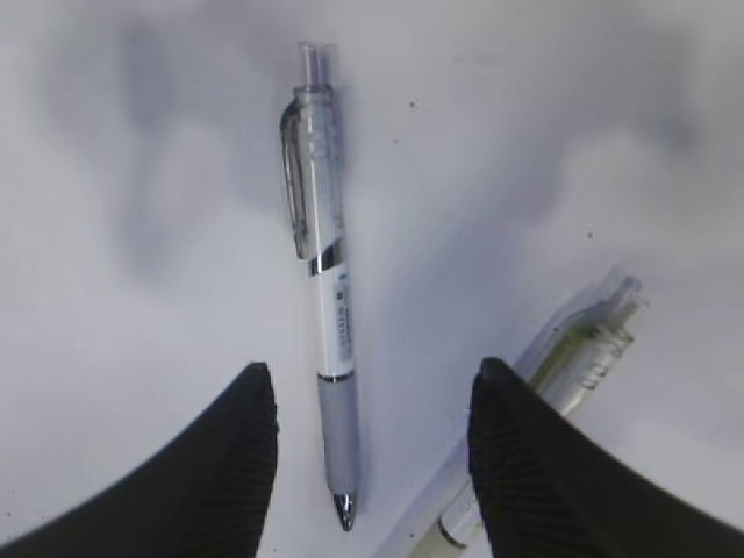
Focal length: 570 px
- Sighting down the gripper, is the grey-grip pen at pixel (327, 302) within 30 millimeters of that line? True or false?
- True.
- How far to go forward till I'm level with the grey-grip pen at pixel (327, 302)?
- Around 50 millimeters.
